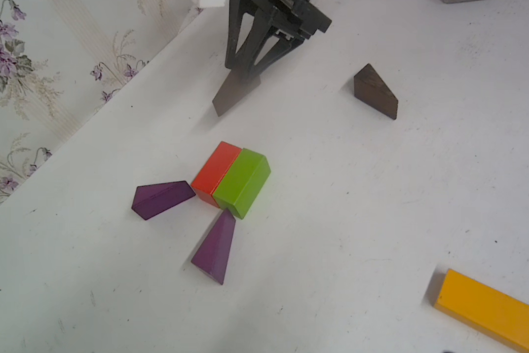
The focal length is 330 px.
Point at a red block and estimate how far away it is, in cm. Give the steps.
Location: (224, 155)
Opposite edges: (202, 199), (226, 143)
Size in pixels = √((226 - 202)² + (199 - 143)²) = 61 px
Real size ≈ 6.3 cm
Depth = focal length · real size / size in pixels = 330 · 6.3 / 61 = 34.1 cm
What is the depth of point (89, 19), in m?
0.48
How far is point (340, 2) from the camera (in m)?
0.49
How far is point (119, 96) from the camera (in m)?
0.51
